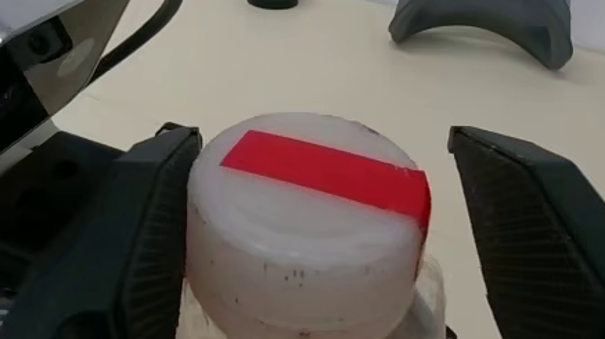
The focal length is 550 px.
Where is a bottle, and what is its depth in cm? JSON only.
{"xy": [309, 327], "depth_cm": 8.7}
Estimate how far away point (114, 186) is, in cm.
7.7
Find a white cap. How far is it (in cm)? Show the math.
Location: (302, 271)
Edge pixels: (187, 235), (422, 241)
Apparent size = √((422 - 187)² + (241 - 235)²) = 235 px
Real size ≈ 3.7 cm
Depth = focal length · real size / apparent size = 550 · 3.7 / 235 = 8.7 cm
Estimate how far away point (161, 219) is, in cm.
7.6
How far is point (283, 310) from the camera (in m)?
0.084
